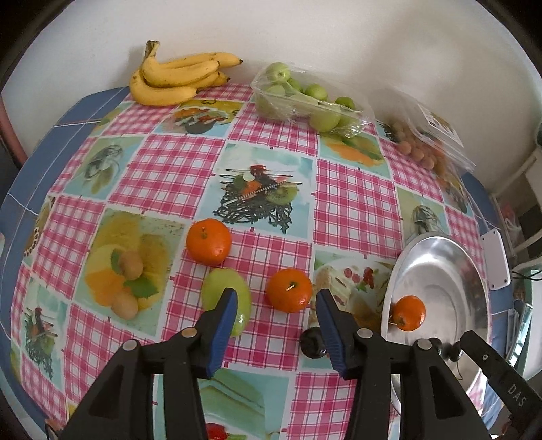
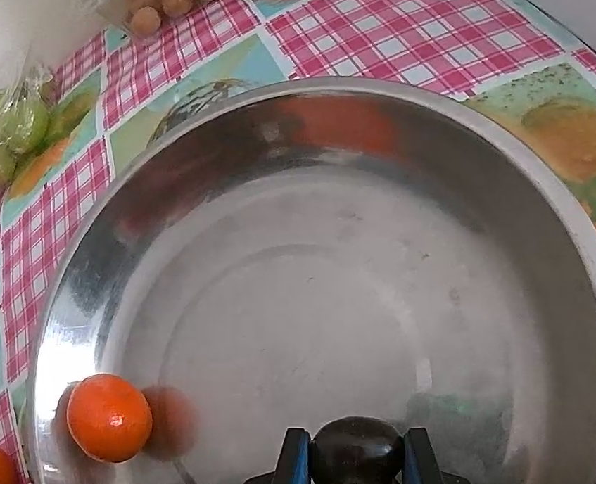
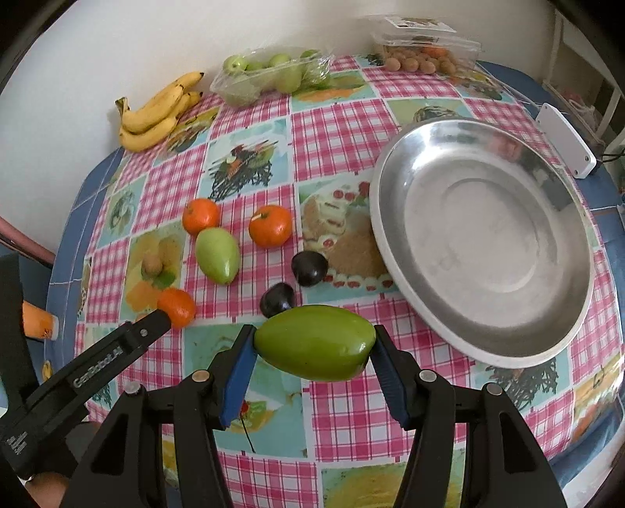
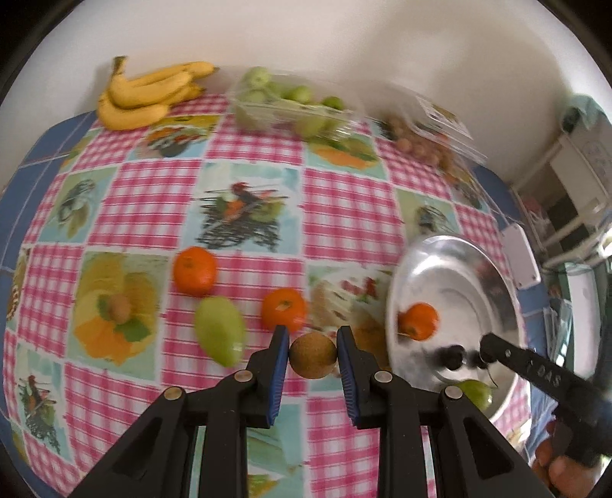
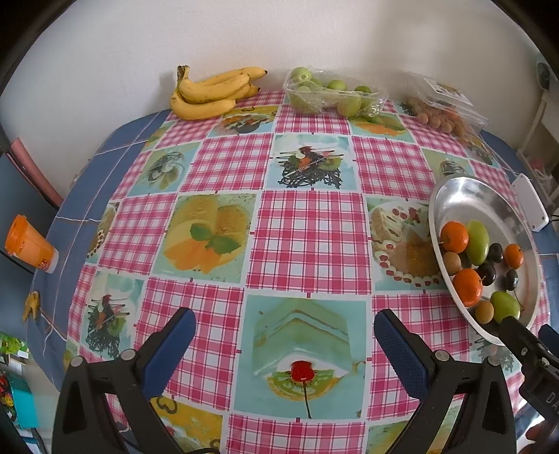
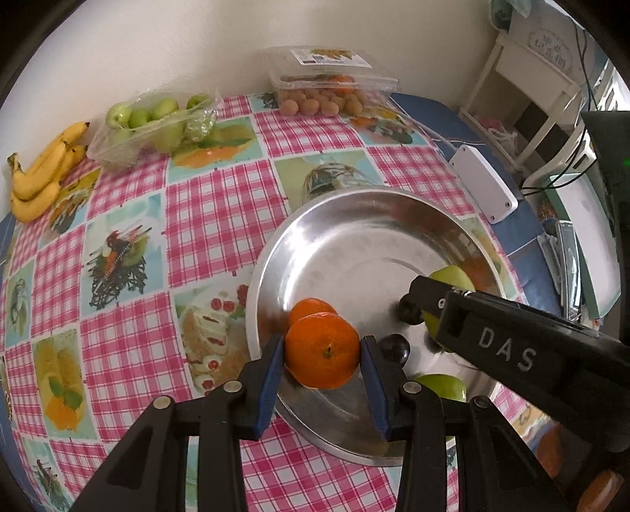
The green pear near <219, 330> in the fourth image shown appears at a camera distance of fifteen centimetres.
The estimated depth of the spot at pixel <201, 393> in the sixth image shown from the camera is fifteen centimetres.
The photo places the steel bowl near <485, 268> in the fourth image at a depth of twenty-five centimetres.
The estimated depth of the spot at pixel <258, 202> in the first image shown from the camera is twenty-one centimetres.
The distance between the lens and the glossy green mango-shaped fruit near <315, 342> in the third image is nine centimetres.
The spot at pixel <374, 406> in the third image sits fourteen centimetres from the camera.
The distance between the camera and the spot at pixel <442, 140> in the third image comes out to nineteen centimetres.
